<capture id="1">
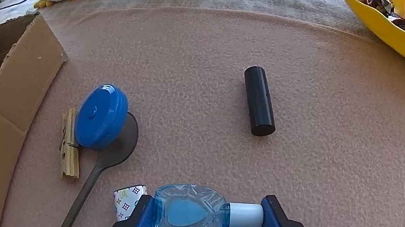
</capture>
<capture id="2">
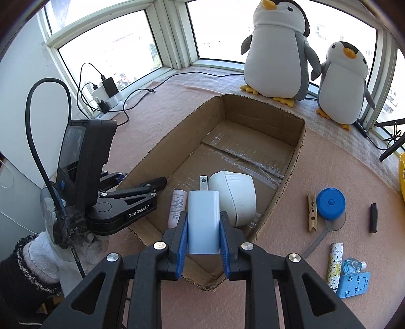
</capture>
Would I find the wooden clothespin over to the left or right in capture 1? left
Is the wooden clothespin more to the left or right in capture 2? right
